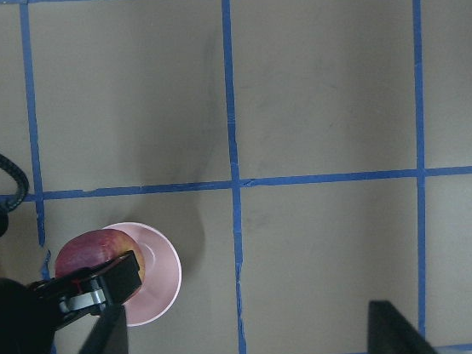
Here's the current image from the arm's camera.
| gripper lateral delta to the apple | left 127 millimetres |
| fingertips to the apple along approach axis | 202 millimetres |
